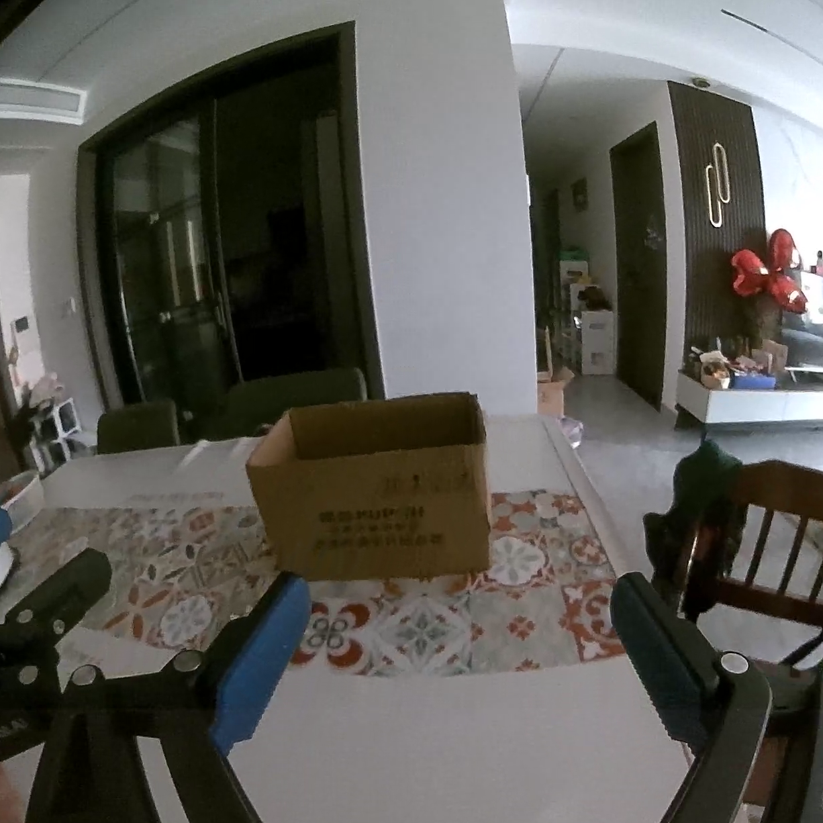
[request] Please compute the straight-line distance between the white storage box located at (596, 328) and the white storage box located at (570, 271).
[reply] Somewhere around 82.6 cm.
